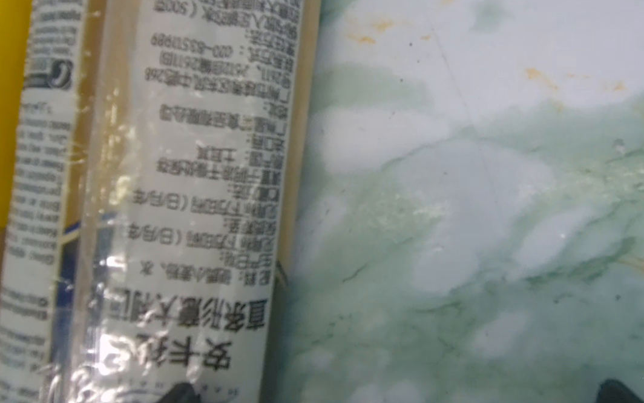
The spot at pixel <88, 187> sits 10.7 cm from the camera.
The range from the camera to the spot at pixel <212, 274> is 10.4 cm.
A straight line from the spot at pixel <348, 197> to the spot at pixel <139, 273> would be 5.4 cm long.
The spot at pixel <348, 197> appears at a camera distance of 11.9 cm.
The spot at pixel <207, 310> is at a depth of 10.4 cm.
